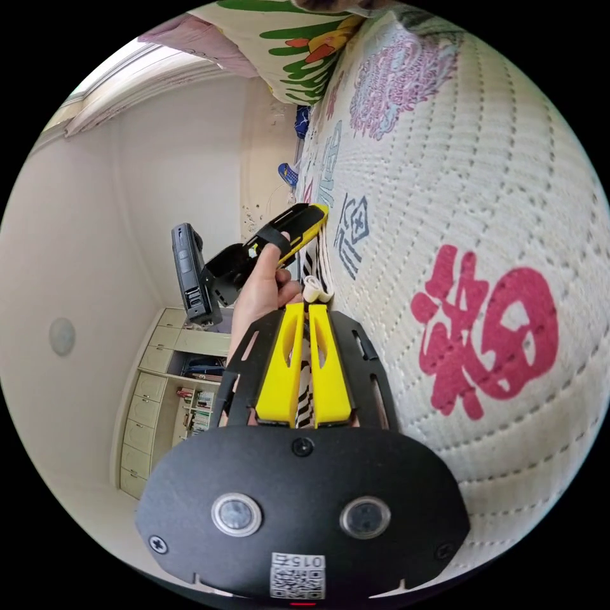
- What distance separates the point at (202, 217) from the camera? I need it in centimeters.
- 259.3 cm
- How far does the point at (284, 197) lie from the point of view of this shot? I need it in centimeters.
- 237.5 cm
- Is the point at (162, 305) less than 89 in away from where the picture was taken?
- No
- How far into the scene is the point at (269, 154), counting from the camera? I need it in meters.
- 1.897 m
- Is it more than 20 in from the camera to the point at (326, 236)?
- No
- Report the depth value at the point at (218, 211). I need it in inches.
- 100.6 in
